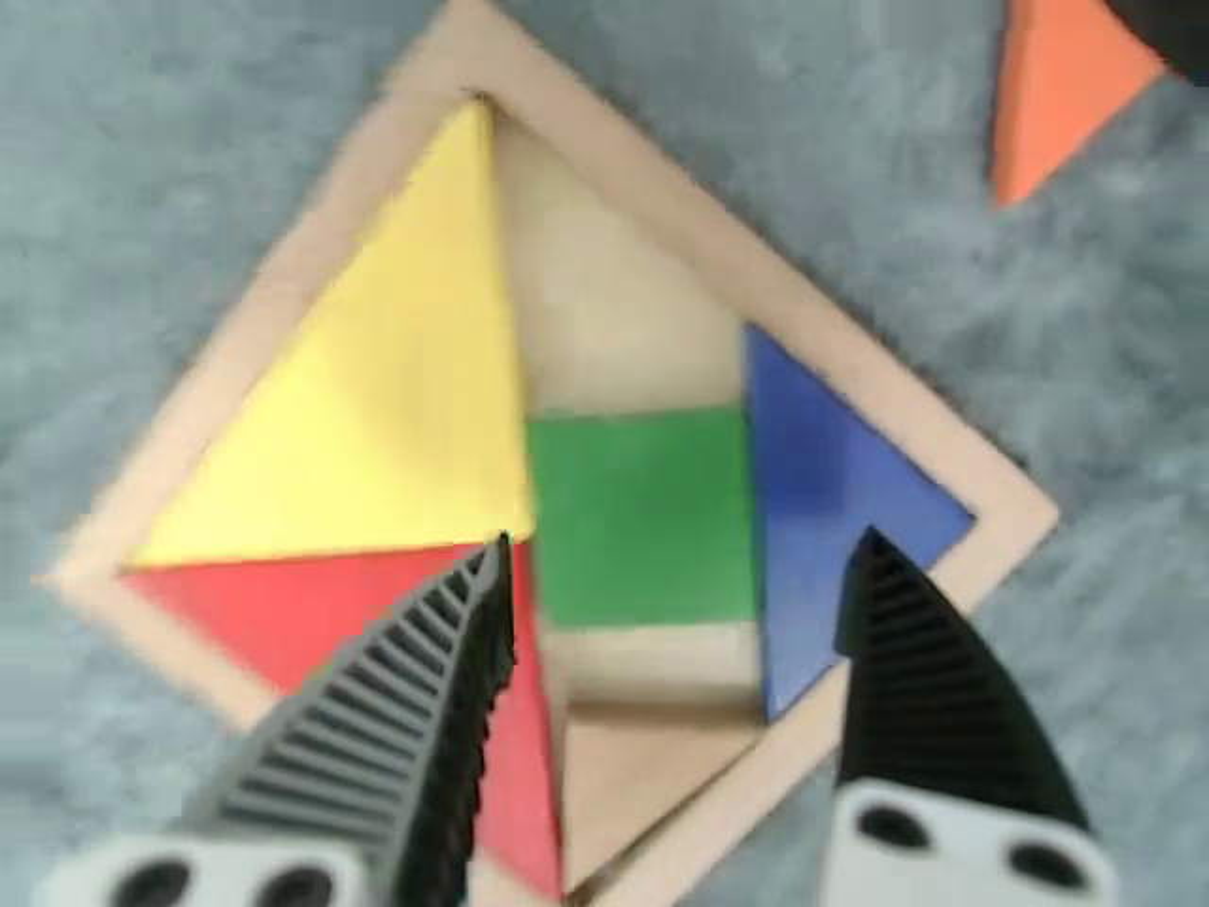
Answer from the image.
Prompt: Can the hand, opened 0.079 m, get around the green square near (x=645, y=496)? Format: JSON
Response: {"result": true}

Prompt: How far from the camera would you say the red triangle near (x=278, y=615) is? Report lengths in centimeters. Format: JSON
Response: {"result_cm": 14.2}

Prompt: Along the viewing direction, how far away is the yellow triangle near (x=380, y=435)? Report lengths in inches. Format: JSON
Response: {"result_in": 5.2}

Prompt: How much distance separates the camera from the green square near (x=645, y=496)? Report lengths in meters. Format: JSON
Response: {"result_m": 0.130}

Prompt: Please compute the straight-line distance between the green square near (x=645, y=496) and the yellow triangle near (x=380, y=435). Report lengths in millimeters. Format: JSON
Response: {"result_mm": 42}

